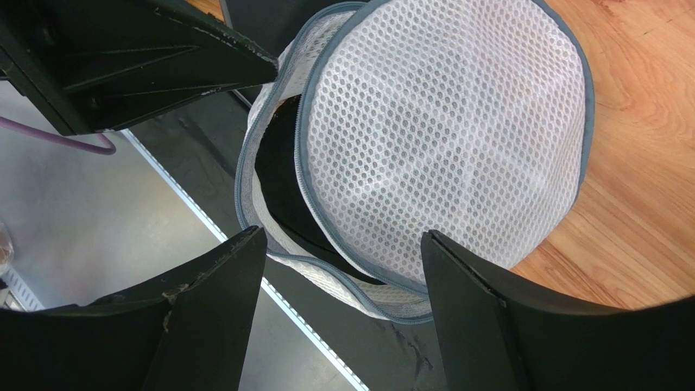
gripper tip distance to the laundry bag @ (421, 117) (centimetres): 6.8
